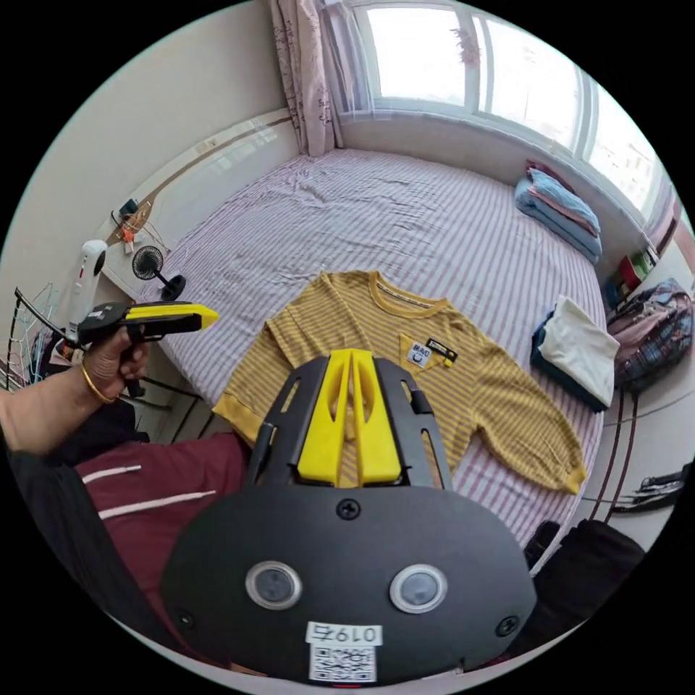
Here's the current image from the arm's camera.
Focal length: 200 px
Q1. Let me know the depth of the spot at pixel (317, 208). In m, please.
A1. 1.090m.

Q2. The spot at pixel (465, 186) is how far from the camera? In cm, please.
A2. 104.2cm.

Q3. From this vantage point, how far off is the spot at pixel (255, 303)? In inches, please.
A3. 33.4in.

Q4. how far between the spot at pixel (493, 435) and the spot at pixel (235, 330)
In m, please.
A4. 1.061m.

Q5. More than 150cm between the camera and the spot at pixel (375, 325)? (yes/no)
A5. No.

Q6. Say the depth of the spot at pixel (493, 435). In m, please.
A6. 0.501m.

